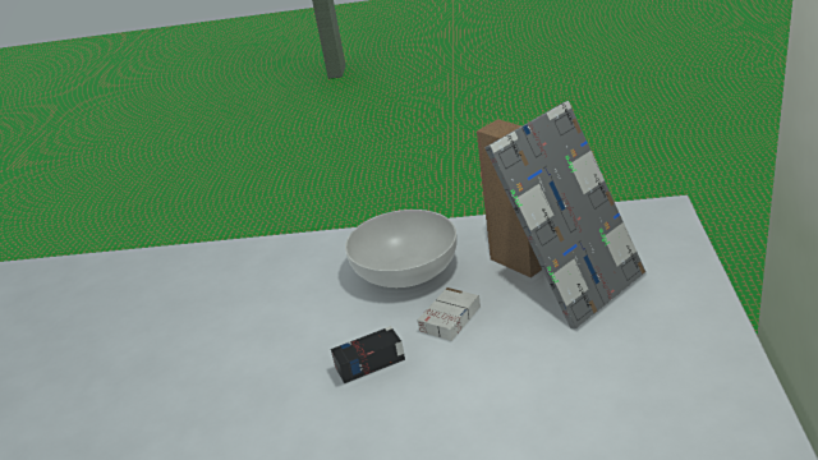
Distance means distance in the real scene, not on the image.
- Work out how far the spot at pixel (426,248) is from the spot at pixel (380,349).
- 25.8cm.
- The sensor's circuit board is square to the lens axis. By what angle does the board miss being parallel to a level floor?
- 59 deg.
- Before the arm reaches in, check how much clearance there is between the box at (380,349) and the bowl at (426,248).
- 8.6cm.
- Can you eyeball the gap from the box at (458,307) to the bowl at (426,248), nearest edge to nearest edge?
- 2.6cm.
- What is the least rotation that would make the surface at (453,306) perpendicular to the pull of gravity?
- 0 deg.
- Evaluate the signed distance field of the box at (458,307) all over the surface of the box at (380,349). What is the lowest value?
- 3.9cm.
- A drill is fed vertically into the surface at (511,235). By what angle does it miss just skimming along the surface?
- 0 deg.
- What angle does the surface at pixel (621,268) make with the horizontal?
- 62 deg.
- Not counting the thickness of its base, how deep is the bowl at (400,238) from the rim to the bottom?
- 5.6cm.
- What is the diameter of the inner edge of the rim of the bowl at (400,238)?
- 15.9cm.
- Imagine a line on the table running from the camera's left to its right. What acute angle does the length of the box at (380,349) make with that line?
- 24 deg.
